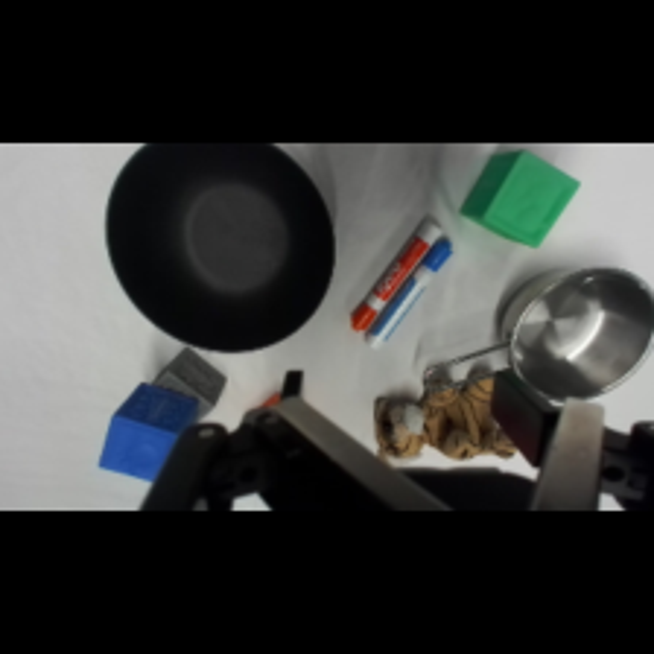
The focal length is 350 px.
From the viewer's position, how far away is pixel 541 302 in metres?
0.35

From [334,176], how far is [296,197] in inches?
1.68

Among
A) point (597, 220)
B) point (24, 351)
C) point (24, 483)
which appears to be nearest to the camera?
point (597, 220)

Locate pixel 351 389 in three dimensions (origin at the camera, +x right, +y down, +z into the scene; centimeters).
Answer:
(2.6, 6.5, 39.2)

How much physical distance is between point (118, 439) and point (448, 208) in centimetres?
35.0

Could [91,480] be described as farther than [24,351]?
Yes

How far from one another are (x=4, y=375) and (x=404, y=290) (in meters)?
0.43

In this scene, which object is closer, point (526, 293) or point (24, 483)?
point (526, 293)

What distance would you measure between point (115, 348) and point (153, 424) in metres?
0.13

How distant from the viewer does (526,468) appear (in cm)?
44.0

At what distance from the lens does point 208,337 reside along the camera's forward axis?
0.31 metres

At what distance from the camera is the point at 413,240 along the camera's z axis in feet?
1.07

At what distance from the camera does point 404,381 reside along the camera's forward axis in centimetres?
38.9

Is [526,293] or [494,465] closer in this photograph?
[526,293]

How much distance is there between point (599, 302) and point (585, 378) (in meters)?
0.08

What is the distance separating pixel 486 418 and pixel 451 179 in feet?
0.78

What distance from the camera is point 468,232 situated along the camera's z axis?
333 millimetres

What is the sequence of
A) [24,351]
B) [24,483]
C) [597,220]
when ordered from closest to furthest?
[597,220] < [24,351] < [24,483]

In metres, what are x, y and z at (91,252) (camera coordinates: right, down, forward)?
(-0.222, -0.074, 0.332)

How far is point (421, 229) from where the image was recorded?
323mm

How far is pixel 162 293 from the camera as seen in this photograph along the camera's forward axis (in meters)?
0.31

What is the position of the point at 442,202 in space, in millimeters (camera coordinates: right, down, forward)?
(104, -118, 323)

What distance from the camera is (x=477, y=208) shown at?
0.985ft
